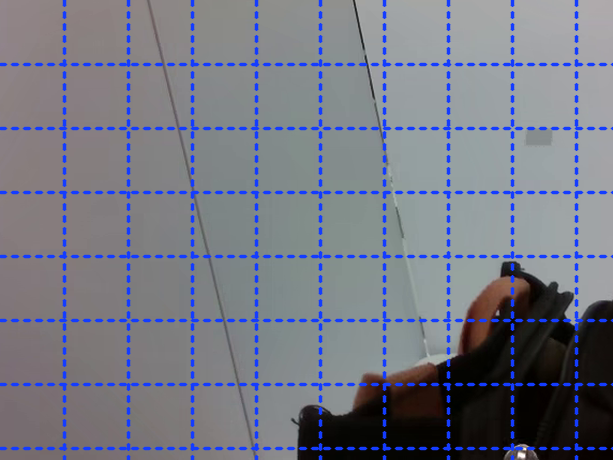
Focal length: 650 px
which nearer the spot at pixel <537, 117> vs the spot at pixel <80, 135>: spot at pixel <80, 135>
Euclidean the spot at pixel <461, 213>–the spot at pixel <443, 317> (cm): 15
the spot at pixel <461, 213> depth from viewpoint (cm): 88
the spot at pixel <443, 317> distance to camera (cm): 91
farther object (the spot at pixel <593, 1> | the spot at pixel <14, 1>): spot at pixel <593, 1>
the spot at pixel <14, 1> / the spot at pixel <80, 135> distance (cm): 10
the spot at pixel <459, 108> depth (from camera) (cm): 86
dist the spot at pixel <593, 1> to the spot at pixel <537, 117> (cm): 14
